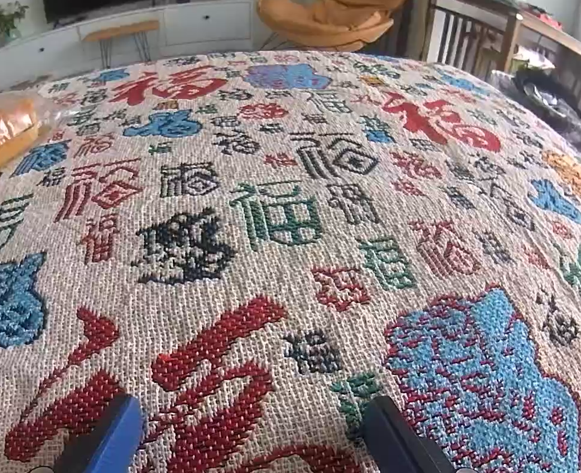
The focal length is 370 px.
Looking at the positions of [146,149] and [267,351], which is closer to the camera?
[267,351]

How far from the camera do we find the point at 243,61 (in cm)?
42.5

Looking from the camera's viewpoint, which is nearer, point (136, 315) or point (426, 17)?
point (136, 315)

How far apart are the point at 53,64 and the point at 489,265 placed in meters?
2.856

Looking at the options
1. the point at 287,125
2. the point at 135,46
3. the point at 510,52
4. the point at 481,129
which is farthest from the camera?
the point at 135,46

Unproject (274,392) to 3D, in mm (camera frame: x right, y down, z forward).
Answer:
(-5, 53, 118)

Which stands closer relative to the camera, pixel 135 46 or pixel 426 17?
pixel 426 17

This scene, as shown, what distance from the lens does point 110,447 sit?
0.239ft

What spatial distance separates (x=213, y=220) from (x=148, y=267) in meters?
0.042

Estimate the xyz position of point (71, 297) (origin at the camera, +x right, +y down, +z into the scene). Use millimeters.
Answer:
(-96, 24, 141)

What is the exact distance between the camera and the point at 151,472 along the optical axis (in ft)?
0.301

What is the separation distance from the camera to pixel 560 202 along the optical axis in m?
0.245

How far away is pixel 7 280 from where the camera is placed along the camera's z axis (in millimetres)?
144

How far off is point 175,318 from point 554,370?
17.0cm

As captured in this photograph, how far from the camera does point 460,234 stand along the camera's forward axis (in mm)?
193

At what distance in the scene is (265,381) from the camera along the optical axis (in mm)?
121

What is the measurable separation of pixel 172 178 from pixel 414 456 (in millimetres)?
191

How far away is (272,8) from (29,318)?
6.480ft

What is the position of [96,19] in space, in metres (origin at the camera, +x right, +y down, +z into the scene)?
(-1.223, -1.554, 1.965)

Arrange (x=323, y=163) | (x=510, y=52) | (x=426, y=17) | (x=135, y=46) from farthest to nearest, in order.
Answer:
1. (x=135, y=46)
2. (x=426, y=17)
3. (x=510, y=52)
4. (x=323, y=163)

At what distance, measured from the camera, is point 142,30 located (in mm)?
2040

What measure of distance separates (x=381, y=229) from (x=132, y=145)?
0.179 metres

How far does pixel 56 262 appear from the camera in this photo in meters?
0.155
